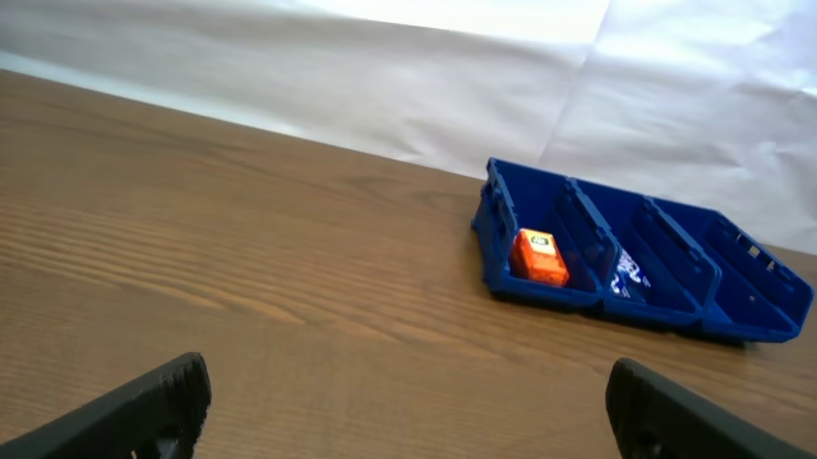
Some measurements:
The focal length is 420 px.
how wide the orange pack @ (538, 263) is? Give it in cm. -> 4.8 cm.
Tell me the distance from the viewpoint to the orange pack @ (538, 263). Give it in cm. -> 38.4 cm.
